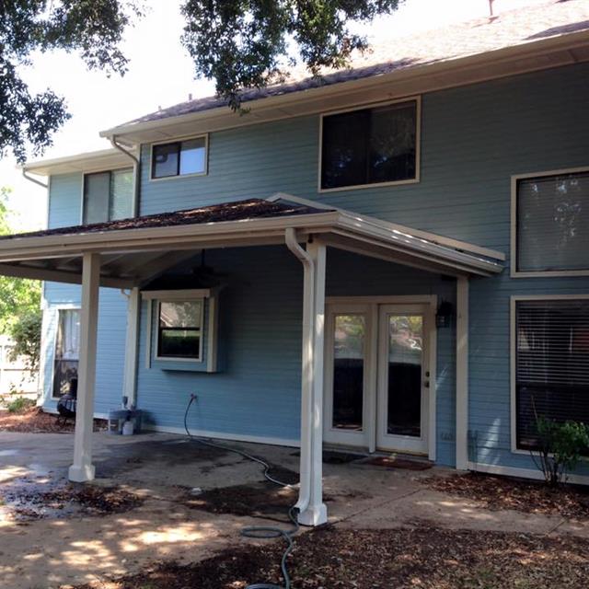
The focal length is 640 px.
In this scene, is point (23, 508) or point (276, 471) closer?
point (23, 508)

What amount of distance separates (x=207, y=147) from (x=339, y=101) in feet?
8.16

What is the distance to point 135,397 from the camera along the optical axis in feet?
35.0

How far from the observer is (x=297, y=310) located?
9148 millimetres

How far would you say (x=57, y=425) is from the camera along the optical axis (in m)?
11.2

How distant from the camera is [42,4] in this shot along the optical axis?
8328mm

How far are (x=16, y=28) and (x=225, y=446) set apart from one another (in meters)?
6.20

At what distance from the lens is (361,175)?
28.7 ft

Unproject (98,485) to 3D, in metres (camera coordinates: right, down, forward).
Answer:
(-2.04, 1.99, 6.64)

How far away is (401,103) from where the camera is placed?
8.45m

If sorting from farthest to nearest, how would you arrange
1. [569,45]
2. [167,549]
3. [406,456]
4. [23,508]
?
[406,456]
[569,45]
[23,508]
[167,549]

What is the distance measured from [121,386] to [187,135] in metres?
4.44

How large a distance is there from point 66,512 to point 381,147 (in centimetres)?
587

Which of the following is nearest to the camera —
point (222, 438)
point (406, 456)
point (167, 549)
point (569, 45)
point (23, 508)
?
point (167, 549)

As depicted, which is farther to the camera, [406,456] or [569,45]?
[406,456]

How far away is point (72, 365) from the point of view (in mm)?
12008

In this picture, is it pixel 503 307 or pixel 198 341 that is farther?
pixel 198 341

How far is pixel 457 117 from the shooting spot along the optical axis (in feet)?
26.2

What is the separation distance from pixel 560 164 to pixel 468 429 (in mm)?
3267

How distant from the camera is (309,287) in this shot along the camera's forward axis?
5590 mm

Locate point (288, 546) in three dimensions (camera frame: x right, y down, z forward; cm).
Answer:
(-4, 187, 473)

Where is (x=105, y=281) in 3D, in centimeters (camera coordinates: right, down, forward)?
(-291, -21, 980)

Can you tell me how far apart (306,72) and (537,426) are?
6.68 metres
